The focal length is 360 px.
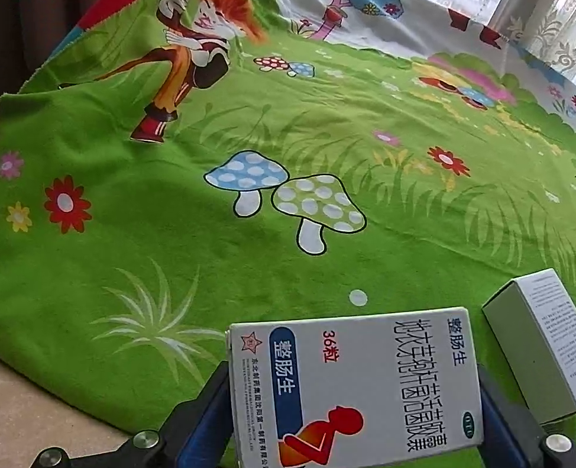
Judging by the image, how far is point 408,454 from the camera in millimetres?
74

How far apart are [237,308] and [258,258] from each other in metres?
0.031

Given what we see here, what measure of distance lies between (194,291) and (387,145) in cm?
19.4

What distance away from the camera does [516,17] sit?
446 mm

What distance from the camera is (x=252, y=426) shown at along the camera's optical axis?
3.11 inches

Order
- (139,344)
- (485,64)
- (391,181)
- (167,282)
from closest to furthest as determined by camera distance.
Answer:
1. (139,344)
2. (167,282)
3. (391,181)
4. (485,64)

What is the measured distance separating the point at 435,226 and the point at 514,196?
0.378ft

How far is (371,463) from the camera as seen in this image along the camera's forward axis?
74 mm

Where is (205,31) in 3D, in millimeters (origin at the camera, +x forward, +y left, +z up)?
(320, 90, 202)

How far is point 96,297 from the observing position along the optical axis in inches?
6.49

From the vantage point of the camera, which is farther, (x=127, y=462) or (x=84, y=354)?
(x=84, y=354)

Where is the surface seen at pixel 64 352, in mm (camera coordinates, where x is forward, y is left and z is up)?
(143, 109, -52)

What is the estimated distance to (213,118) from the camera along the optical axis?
0.269m

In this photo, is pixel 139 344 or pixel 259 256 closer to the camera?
pixel 139 344

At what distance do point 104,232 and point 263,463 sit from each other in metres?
0.161

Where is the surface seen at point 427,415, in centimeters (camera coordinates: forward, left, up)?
(7.9, -3.4, -4.6)

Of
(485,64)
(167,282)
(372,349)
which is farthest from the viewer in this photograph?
(485,64)

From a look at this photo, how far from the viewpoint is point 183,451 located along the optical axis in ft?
0.229

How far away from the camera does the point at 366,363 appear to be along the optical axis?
0.085 meters

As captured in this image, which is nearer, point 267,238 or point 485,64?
point 267,238

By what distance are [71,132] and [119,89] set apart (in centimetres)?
4.9

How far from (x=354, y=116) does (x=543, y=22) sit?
46.7cm

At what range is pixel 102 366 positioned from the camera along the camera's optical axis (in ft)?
0.472
